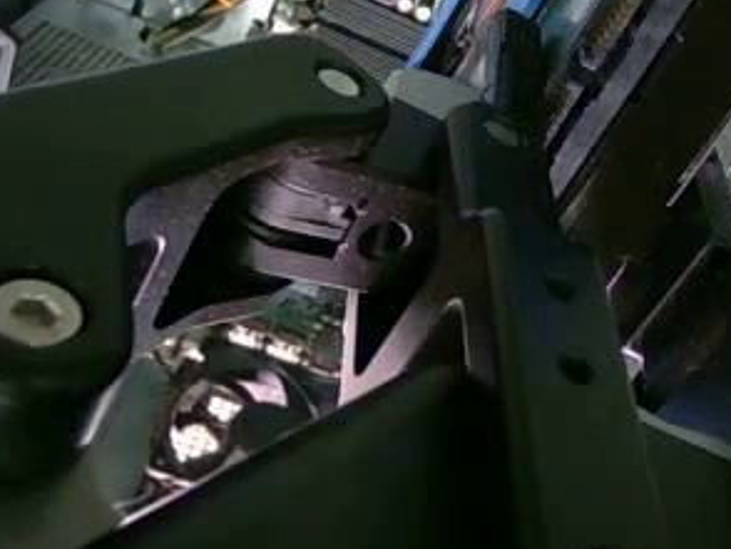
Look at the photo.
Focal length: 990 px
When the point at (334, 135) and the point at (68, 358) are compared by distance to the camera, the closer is the point at (68, 358).
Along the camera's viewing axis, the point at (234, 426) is 500 mm out.
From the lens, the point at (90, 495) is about 75 mm away.
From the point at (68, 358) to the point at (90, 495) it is 11 mm.
